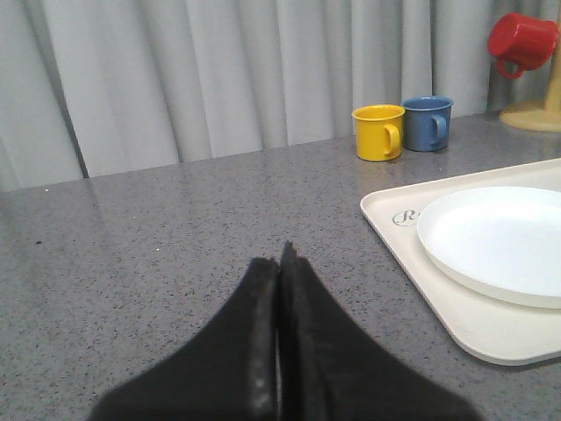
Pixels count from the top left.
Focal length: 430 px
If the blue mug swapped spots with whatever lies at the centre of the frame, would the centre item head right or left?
right
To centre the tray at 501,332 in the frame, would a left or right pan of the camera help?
right
